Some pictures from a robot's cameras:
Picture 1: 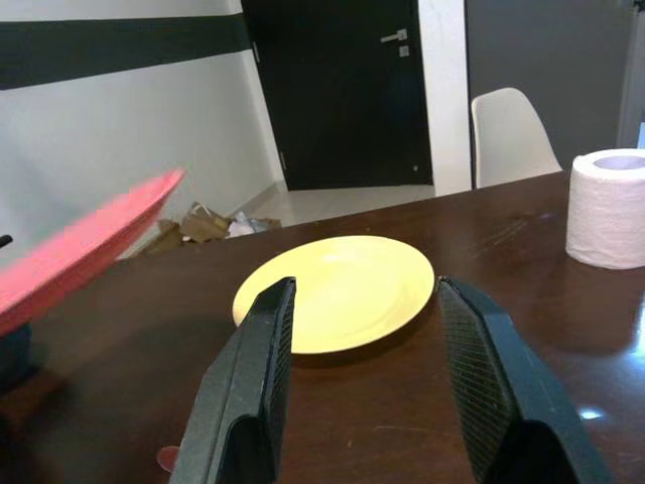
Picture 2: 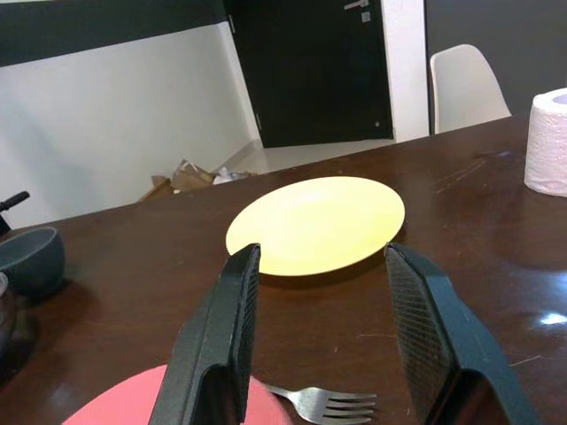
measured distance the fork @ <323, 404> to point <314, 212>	26.8 cm
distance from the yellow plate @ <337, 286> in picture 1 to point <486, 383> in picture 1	37.2 cm
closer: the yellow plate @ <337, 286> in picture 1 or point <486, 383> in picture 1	Point <486, 383> in picture 1
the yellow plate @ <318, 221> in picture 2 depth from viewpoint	44.2 cm
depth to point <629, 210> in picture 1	36.2 cm
